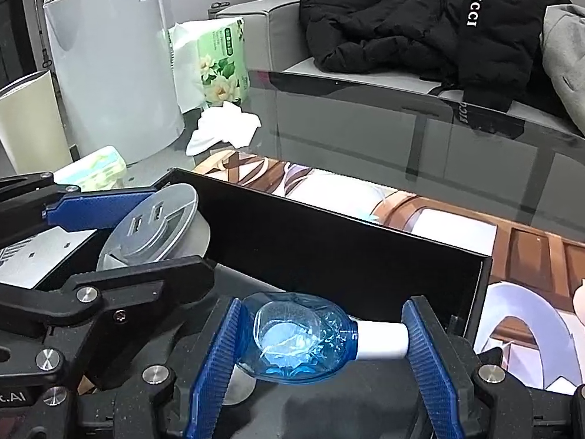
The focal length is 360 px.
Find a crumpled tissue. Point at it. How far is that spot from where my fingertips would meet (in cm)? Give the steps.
Where the fingertips would meet: pixel (325, 315), depth: about 12.9 cm
Crumpled tissue: pixel (221, 132), depth: about 38.0 cm
Forward = object depth - fingertip depth = 38.0 - 12.9 = 25.1 cm
Right of the fingertips: about -11.3 cm
Down from the fingertips: about -12.9 cm
Straight-line distance = sqrt(forward^2 + right^2 + down^2) = sqrt(25.1^2 + (-11.3)^2 + (-12.9)^2) = 30.4 cm
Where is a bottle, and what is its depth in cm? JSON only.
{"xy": [306, 341], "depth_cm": 10.7}
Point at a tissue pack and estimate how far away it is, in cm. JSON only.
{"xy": [221, 61], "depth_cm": 42.1}
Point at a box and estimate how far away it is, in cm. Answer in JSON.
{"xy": [341, 244], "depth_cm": 17.0}
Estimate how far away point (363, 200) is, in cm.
29.2
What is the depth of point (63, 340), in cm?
8.0
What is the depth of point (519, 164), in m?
0.342
